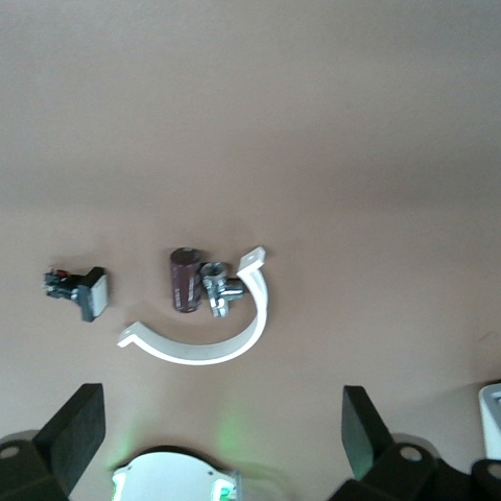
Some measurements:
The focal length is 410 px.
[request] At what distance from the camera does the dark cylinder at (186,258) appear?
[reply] roughly 0.384 meters
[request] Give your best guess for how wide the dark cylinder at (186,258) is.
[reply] roughly 0.027 meters
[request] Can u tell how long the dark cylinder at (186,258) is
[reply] roughly 0.066 meters
